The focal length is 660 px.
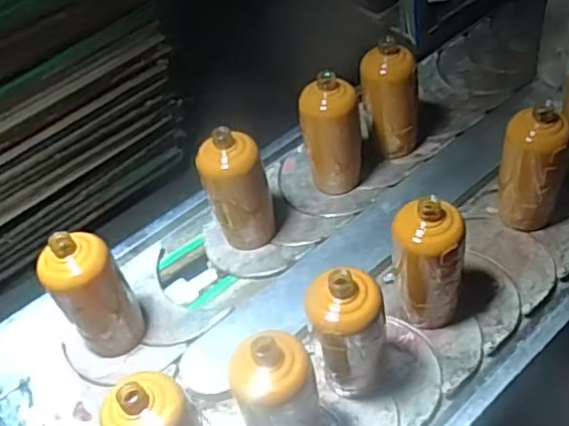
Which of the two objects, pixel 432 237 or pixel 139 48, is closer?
pixel 432 237

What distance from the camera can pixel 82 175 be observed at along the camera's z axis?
179.6 cm

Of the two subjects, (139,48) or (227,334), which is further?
(139,48)

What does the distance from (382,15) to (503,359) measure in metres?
0.79

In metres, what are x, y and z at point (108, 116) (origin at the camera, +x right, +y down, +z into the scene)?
(-0.462, -0.254, 1.789)

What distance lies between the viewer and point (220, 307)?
88.8 centimetres

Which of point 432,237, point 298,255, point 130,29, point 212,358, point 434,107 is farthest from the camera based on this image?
point 130,29

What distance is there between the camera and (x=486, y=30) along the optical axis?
120.7 cm

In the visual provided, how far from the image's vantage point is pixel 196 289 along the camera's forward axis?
934mm

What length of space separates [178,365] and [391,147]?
45.8 centimetres

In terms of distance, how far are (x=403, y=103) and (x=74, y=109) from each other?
1.04 meters

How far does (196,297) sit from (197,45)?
40.91 inches

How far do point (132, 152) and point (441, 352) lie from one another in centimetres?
125.4

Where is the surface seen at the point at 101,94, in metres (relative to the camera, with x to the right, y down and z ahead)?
(-0.471, -0.304, 1.760)

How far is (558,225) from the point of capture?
0.89 meters

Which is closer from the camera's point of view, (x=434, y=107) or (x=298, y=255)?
(x=298, y=255)

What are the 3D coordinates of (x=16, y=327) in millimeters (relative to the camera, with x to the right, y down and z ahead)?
(-360, 154, 914)

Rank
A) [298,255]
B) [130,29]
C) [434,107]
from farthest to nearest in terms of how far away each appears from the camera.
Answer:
[130,29] > [434,107] > [298,255]

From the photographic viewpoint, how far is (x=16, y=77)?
1.62 metres

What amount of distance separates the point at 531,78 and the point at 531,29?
14.1 cm

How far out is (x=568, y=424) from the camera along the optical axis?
1.37m

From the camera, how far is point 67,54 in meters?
1.68

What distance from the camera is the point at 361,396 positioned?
2.516 ft
